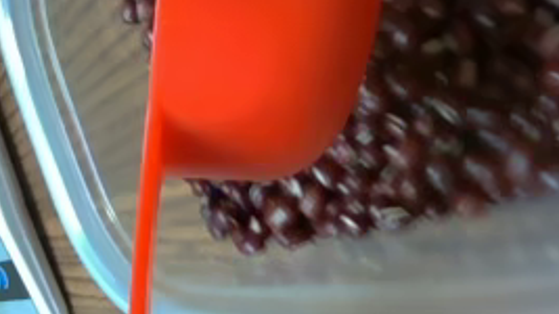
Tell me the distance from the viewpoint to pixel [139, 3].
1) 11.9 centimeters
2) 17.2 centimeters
2
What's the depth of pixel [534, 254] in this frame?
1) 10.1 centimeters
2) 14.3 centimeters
2
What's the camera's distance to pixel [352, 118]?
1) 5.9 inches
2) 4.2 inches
1
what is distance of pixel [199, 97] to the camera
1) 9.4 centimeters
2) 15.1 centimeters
1
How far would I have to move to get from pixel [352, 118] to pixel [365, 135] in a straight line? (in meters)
0.005 meters
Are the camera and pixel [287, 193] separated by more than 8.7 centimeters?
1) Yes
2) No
1
